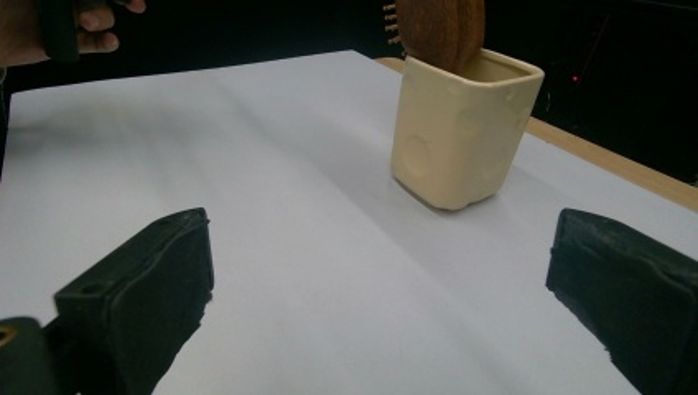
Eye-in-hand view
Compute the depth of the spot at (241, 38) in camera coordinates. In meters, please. 0.751
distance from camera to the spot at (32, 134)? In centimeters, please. 35.9
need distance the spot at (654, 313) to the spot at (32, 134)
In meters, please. 0.484
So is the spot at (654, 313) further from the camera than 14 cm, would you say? no
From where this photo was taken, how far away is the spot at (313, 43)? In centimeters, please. 88.6
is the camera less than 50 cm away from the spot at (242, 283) yes
